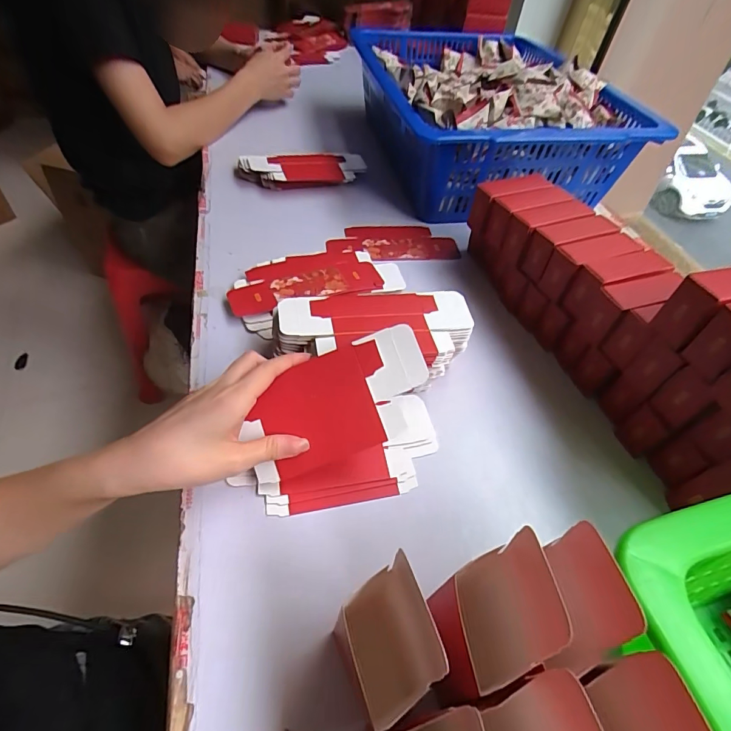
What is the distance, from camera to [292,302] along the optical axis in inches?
15.46

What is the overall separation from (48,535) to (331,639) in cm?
20.5

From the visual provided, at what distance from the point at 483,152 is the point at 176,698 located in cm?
61.6

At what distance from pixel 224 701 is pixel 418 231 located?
0.546 metres

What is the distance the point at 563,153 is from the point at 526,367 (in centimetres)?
32.5

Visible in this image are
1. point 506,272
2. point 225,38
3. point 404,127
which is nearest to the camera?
point 506,272

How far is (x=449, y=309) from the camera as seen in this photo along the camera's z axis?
1.324ft

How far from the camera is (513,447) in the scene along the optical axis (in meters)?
0.409

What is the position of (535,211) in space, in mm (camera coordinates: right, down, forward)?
(187, -170, 459)

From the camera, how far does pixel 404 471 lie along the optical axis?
0.349 m

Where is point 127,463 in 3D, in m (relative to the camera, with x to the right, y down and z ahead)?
(-0.152, 0.062, 0.265)

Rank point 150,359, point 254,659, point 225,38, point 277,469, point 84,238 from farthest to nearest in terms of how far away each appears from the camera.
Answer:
point 84,238 → point 150,359 → point 225,38 → point 277,469 → point 254,659

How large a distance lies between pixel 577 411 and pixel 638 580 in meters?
0.265

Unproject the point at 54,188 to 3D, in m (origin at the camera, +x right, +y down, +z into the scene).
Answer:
(-1.056, -0.602, 1.417)

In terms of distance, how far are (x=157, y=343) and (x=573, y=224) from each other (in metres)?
0.967

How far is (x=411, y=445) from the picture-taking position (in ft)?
1.197

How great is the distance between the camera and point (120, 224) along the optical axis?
2.922ft

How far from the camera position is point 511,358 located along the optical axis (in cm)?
45.4

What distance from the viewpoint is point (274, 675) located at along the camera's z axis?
0.257 meters

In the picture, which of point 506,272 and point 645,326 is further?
point 506,272

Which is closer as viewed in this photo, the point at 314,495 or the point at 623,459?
the point at 314,495

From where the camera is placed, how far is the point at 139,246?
912mm

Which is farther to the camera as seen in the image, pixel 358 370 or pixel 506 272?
pixel 506 272
